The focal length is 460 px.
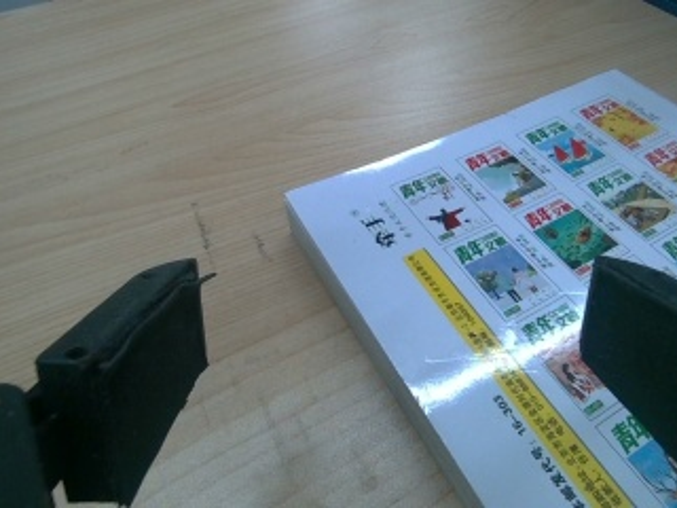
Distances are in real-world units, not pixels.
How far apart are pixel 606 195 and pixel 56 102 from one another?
293 mm

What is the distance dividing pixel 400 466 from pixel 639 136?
0.173 m

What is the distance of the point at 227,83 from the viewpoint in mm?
272

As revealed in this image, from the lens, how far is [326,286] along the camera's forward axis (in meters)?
0.180

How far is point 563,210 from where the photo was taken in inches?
6.93

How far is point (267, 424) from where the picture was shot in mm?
152

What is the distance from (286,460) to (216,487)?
22 millimetres

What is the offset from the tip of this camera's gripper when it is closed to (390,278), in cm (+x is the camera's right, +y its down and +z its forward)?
(0.7, 0.1, 4.6)

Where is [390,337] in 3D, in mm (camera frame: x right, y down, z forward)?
(17, 27, 146)

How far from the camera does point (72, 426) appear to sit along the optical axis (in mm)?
62

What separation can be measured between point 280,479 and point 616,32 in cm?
31.6

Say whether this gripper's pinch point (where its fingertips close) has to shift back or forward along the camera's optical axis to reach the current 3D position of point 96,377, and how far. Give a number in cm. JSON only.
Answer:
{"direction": "back", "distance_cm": 5.2}

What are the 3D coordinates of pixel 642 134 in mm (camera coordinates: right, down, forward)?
(134, -53, 200)

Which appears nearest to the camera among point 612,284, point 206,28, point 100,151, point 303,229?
point 612,284

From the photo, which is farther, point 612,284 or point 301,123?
point 301,123

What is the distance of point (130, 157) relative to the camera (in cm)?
23.7

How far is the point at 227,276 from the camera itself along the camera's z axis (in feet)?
0.620

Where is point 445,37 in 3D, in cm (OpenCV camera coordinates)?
(6.8, -13.8, 29.0)

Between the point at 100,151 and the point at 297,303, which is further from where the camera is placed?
the point at 100,151

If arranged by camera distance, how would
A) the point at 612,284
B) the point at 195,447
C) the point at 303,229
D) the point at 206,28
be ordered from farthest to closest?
the point at 206,28
the point at 303,229
the point at 195,447
the point at 612,284

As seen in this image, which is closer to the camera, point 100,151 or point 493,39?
point 100,151

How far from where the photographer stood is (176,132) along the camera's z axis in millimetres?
247

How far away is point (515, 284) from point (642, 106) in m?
0.126

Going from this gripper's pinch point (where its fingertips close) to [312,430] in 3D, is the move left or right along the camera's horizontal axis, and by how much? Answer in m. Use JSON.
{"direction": "left", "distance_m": 0.020}

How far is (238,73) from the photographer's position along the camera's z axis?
27.8 cm

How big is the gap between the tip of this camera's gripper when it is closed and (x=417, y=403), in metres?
0.043

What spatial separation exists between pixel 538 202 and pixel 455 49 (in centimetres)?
14.6
